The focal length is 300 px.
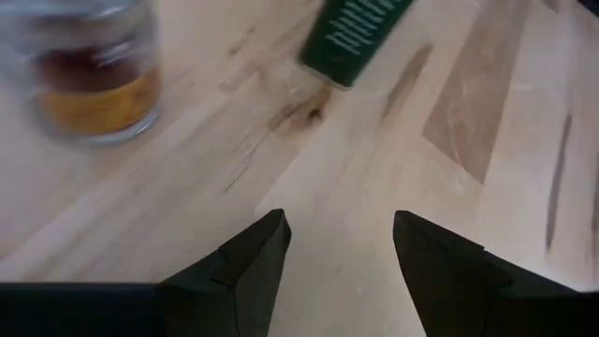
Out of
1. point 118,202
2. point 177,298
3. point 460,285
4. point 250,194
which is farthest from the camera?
point 250,194

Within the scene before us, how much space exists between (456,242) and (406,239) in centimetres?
1.6

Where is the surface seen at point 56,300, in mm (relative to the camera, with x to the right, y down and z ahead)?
(-29, 15, 36)

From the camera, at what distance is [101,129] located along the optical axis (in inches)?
4.34

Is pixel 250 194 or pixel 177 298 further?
pixel 250 194

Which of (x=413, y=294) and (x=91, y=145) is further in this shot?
(x=91, y=145)

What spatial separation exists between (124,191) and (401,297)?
12.0 cm

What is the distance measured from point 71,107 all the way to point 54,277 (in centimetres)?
5.6

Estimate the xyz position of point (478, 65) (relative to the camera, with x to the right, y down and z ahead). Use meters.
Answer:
(0.140, -0.085, 0.238)

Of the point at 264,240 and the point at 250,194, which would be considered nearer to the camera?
the point at 264,240

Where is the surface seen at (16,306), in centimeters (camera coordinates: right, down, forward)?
(-3.4, 1.6, 3.6)

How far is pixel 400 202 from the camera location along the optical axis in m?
0.16

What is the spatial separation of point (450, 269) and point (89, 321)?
2.63 inches

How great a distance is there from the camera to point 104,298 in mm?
35

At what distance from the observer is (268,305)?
0.273 feet

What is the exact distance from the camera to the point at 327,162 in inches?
5.98

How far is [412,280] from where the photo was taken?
0.09 m

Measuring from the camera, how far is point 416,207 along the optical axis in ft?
0.52

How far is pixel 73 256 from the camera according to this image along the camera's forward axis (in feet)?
0.33

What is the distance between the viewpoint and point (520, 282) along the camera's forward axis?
0.06m

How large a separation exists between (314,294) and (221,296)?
0.243ft

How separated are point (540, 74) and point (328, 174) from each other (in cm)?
23.4

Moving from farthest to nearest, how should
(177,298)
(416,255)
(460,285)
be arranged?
1. (416,255)
2. (460,285)
3. (177,298)
